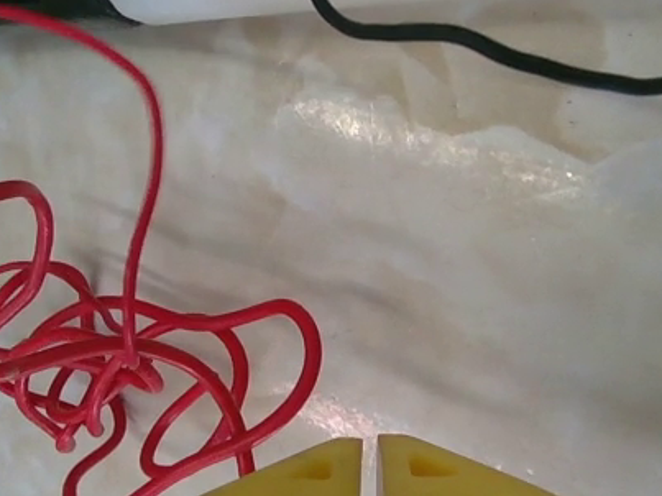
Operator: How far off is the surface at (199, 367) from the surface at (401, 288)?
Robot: ~5 cm
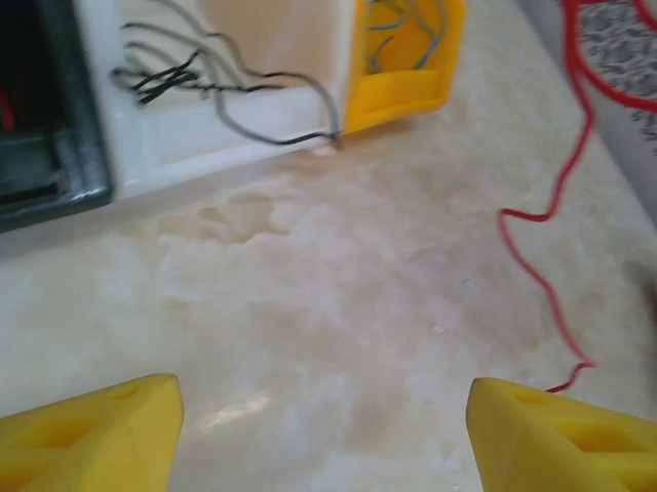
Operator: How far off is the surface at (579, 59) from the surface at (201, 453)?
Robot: ~73 cm
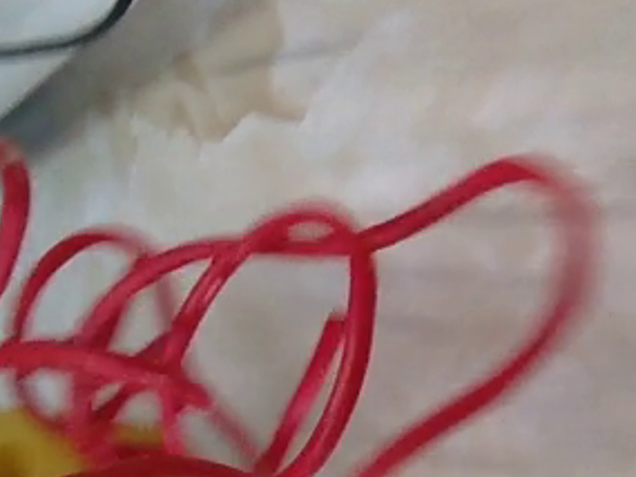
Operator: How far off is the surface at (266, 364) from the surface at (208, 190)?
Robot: ~4 cm
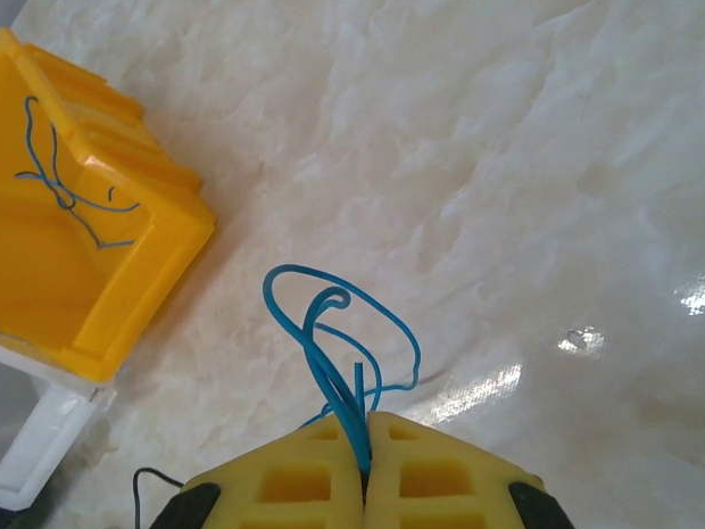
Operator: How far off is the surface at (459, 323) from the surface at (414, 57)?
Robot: ~12 cm
